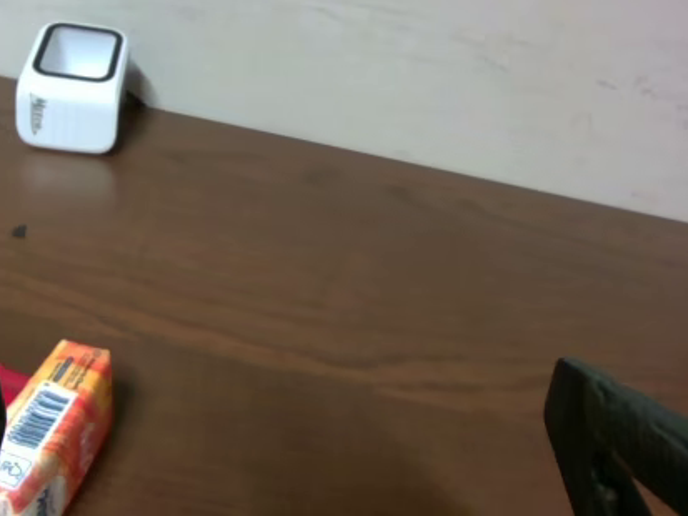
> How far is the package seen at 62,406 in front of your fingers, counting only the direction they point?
9 cm
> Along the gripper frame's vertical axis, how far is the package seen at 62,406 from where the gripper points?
down 9 cm
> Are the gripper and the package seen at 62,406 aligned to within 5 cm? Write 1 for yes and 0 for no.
0
